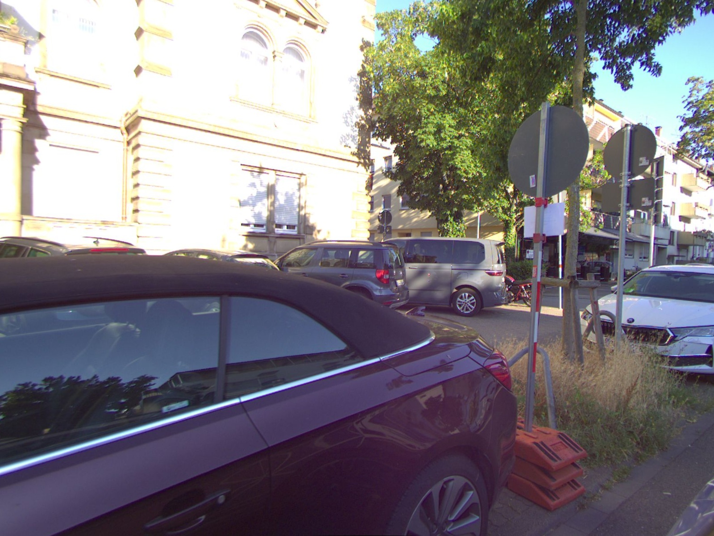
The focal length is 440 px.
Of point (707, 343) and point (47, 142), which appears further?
point (47, 142)

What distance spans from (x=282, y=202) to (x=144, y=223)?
417cm

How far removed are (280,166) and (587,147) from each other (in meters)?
11.8

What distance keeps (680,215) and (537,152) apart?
5050 cm

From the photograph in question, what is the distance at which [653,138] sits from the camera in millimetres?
4724

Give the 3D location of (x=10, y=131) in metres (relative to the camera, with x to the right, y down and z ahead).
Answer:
(-7.28, -2.76, 9.44)

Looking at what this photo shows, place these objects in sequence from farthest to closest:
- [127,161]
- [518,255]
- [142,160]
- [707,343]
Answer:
[518,255]
[127,161]
[142,160]
[707,343]

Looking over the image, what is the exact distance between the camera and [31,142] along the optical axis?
1102cm

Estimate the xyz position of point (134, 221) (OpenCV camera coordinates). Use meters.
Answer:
(-5.58, -1.12, 11.20)

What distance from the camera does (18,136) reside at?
10.8m

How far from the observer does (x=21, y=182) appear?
10956mm

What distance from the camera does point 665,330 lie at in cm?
486

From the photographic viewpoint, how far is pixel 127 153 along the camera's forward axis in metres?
12.3

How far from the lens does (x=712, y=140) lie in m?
20.4

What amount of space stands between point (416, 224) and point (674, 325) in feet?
81.4

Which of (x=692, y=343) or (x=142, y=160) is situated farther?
(x=142, y=160)

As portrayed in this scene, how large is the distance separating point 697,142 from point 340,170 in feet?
55.2

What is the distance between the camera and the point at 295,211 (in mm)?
14345

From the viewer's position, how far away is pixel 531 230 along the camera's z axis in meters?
3.00

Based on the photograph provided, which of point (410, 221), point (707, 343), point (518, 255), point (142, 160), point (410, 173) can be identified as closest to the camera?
point (707, 343)

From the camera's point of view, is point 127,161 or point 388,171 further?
point 388,171

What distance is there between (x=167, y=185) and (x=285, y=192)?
363cm

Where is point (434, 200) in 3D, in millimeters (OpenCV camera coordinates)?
(2795, -2332, 15892)
